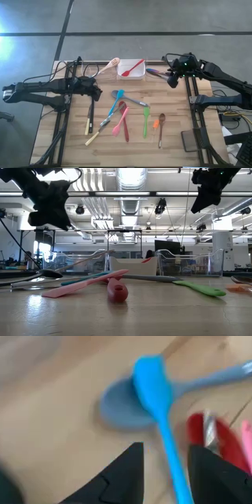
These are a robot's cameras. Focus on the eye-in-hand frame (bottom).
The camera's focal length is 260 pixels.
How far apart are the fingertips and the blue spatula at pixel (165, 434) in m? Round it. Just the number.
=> 0.16
